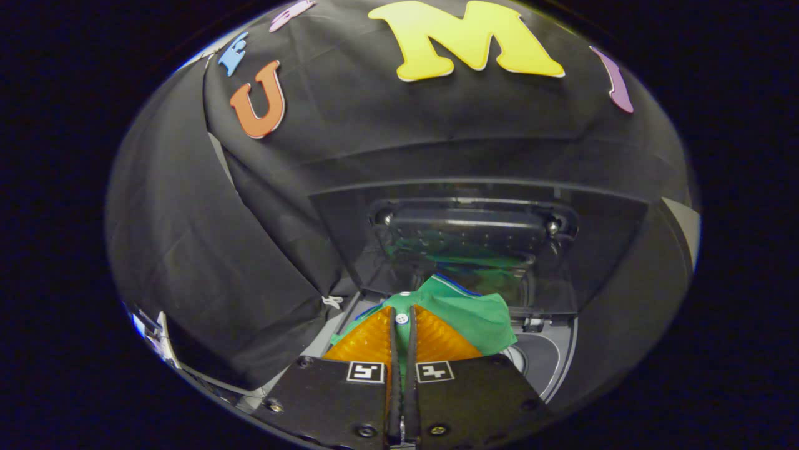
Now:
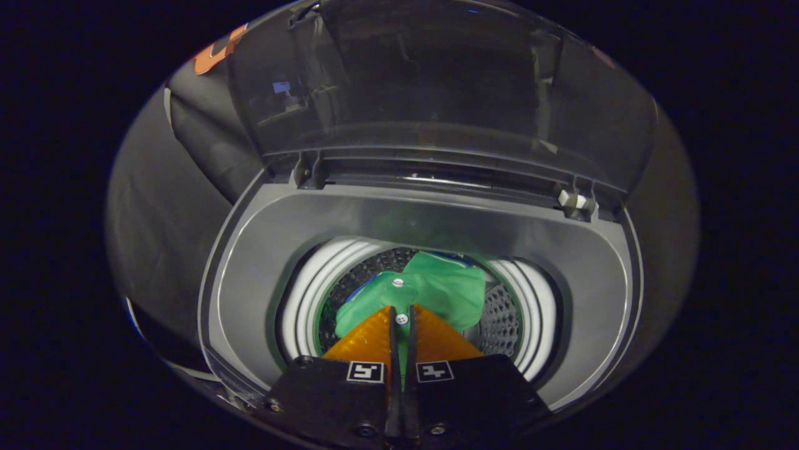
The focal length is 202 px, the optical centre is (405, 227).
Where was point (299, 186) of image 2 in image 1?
hidden
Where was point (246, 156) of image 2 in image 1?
[312, 232]
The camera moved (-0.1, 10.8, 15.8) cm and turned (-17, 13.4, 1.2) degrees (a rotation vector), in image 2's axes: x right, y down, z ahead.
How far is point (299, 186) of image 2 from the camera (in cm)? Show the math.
Match in image 1: hidden, so can't triangulate
Estimated depth ~ 16.5 cm
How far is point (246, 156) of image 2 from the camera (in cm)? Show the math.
Match in image 1: (312, 232)
Lens distortion: too large to triangulate
Estimated depth ~ 51.0 cm
